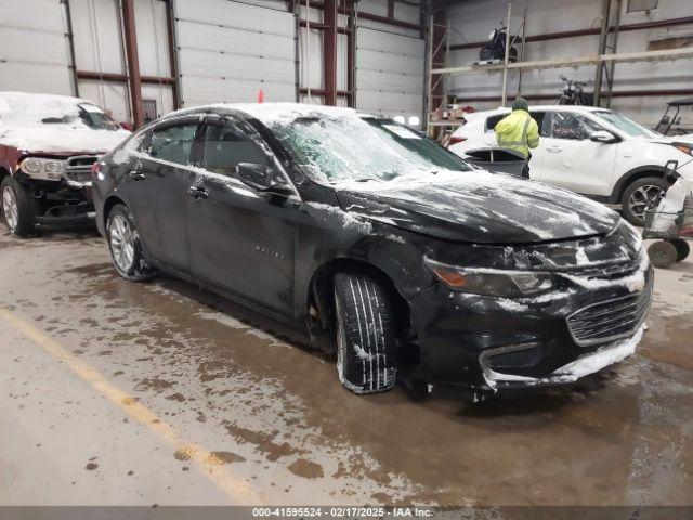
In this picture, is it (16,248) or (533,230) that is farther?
(16,248)

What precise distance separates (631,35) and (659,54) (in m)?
2.44

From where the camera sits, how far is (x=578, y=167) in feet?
24.6

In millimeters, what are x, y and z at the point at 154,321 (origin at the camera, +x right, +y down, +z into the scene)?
(-1322, 421, 3629)

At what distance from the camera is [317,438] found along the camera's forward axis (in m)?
2.32

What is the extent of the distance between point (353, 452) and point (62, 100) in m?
6.96

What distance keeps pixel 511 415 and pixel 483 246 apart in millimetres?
869

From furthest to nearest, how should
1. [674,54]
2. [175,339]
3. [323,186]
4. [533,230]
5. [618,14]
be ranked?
[618,14], [674,54], [175,339], [323,186], [533,230]

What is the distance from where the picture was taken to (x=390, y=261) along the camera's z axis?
2.35m

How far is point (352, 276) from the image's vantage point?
2.55 metres

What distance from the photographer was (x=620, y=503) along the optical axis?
1929mm

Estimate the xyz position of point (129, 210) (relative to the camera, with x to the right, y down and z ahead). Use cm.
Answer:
(-171, -39, 414)

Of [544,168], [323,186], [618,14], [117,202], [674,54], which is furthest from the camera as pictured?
[618,14]

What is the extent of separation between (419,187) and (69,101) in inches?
251

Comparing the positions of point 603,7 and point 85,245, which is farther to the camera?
point 603,7

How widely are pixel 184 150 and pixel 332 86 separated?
12222 millimetres

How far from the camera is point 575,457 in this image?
2195mm

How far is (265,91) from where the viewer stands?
44.8ft

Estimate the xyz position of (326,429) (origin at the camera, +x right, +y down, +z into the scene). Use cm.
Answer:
(-9, 77, 238)

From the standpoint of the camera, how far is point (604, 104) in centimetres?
1389

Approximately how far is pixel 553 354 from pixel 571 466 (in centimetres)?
45

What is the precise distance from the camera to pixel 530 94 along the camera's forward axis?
15.4m

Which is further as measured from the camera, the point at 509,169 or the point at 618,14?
the point at 618,14
